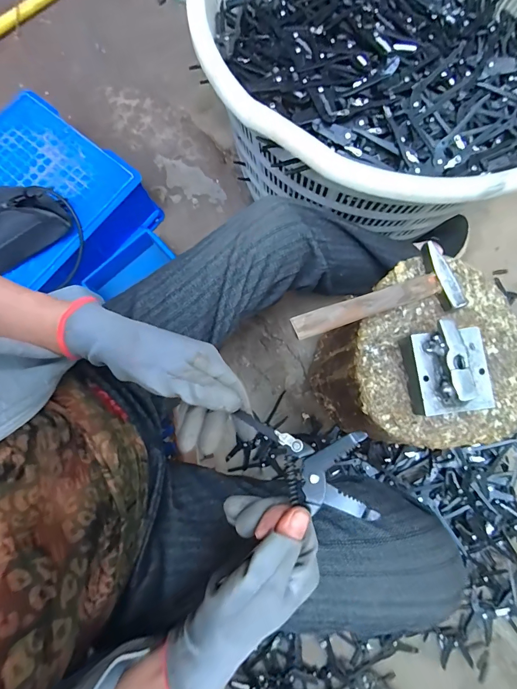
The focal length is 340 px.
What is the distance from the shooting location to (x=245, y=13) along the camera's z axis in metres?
0.575

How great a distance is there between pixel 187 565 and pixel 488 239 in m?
0.903

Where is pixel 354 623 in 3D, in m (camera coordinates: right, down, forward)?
(0.086, 0.252, 0.309)

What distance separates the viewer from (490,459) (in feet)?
2.073

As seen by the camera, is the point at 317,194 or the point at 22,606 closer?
the point at 22,606

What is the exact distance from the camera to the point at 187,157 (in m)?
0.845

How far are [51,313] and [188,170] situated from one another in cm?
68.9

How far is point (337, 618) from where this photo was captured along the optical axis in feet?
1.023

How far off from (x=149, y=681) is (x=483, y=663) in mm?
726

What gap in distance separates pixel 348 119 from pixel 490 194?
21.5 centimetres

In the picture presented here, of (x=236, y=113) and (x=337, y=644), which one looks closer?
(x=236, y=113)

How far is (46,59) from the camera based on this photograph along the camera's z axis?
3.043 feet

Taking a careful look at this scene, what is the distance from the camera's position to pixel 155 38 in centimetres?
89.3

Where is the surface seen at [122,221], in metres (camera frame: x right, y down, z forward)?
(-0.294, -0.265, 0.739)

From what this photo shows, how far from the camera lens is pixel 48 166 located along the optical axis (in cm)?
69.5

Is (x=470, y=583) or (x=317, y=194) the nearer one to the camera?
(x=317, y=194)

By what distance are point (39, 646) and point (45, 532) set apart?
0.060 meters

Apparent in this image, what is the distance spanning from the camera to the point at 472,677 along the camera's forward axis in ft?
2.067

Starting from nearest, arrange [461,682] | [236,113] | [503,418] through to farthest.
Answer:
[503,418], [236,113], [461,682]

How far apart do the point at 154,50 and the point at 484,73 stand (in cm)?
80.3

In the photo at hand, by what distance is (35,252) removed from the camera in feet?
2.108

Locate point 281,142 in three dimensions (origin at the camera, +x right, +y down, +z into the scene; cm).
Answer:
(3.1, -26.8, 45.4)

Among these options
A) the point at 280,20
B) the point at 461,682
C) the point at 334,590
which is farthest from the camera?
the point at 461,682
